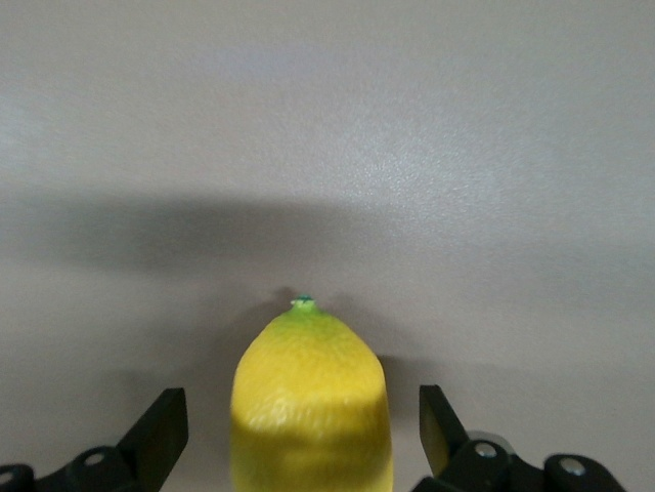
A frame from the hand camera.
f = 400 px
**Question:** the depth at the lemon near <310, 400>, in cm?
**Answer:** Approximately 12 cm

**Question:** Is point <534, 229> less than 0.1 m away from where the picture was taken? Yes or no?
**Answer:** No

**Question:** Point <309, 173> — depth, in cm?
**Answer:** Approximately 16 cm

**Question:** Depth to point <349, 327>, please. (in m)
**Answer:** Approximately 0.17 m

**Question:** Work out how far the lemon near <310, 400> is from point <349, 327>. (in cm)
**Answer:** Approximately 5 cm

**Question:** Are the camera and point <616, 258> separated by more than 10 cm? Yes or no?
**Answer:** Yes

